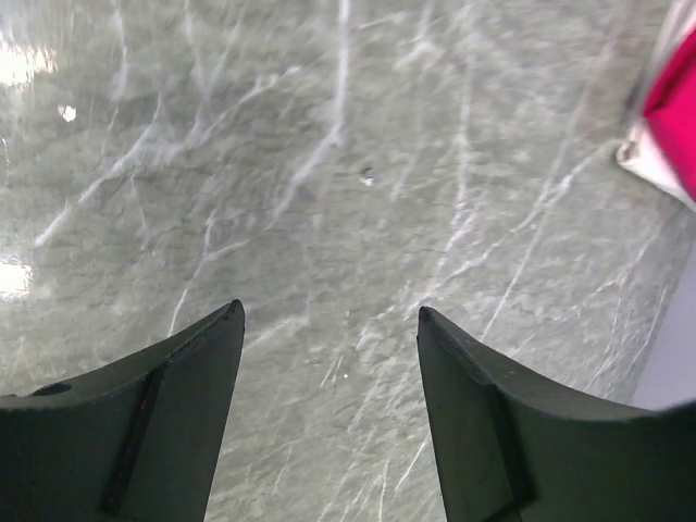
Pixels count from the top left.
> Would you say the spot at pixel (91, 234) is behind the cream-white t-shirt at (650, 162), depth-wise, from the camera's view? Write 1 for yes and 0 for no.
0
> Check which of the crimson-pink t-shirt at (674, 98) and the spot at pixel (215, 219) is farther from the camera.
the crimson-pink t-shirt at (674, 98)
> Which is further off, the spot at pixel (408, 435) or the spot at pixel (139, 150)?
the spot at pixel (408, 435)
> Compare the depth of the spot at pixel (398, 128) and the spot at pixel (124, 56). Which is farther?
the spot at pixel (398, 128)
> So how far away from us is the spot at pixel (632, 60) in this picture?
about 407 mm
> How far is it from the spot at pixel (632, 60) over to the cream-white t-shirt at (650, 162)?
about 103 mm
